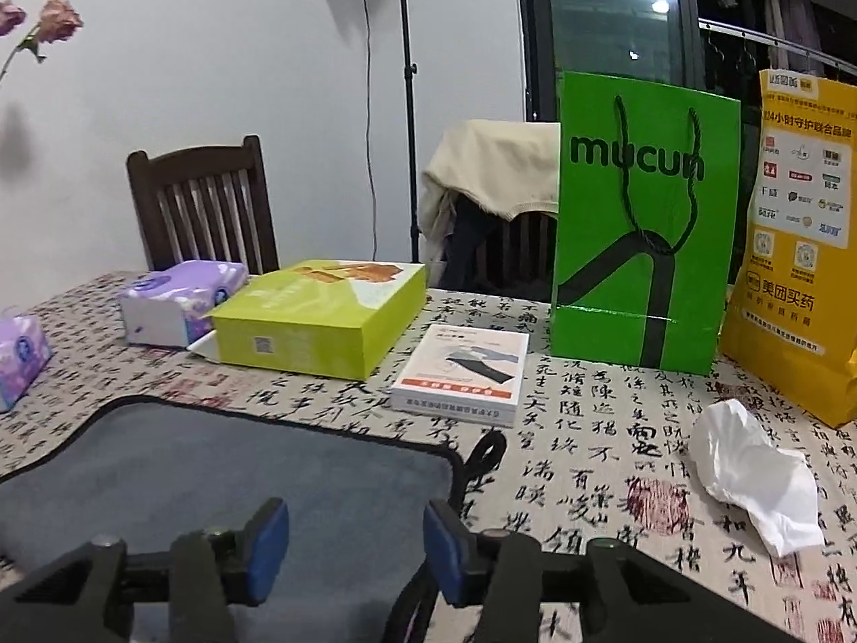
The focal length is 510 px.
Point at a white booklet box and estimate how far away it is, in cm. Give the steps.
Pixel: (465, 374)
Edge pixels: (404, 368), (522, 380)
Span in pixels = sqrt((522 - 404)^2 + (380 - 368)^2) = 119 px
True span: about 9.5 cm
Distance = focal length * true span / span in pixels = 510 * 9.5 / 119 = 40.7 cm
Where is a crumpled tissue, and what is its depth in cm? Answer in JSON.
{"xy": [756, 472], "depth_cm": 23.2}
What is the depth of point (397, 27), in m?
1.400
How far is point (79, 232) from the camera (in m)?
0.833
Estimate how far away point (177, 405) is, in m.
0.402
